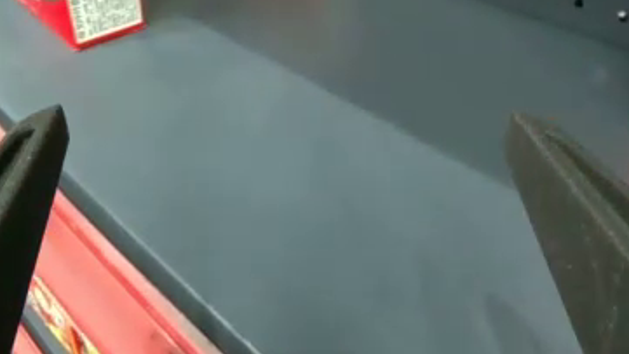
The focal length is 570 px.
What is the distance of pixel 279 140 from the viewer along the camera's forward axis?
28.3 centimetres

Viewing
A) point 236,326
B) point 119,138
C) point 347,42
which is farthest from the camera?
point 347,42

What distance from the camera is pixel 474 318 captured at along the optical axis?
21.5 cm

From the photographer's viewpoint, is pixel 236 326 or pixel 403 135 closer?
pixel 236 326

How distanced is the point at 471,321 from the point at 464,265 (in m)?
0.025

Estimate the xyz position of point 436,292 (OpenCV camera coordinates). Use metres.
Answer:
(0.045, 0.043, 0.222)

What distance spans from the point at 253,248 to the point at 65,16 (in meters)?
0.210

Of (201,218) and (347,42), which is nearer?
(201,218)

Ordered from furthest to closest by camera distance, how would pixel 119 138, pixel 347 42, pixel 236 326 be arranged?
pixel 347 42, pixel 119 138, pixel 236 326

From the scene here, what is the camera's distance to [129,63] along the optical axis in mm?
326

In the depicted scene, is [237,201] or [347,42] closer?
[237,201]

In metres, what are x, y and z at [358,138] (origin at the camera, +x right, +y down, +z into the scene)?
(0.021, -0.019, 0.288)

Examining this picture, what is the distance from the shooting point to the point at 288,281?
8.66 inches

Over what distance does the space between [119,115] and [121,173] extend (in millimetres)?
45

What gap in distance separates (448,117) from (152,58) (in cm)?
17.4

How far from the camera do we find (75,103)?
11.59 inches

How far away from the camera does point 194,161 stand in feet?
0.878

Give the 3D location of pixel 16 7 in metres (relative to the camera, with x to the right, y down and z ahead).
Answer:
(-0.208, -0.118, 0.371)

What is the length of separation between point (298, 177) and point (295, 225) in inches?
1.19

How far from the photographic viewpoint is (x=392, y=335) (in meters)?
0.207

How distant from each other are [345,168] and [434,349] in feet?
0.312

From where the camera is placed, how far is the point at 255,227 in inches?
9.43

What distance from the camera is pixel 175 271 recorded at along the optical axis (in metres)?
0.219
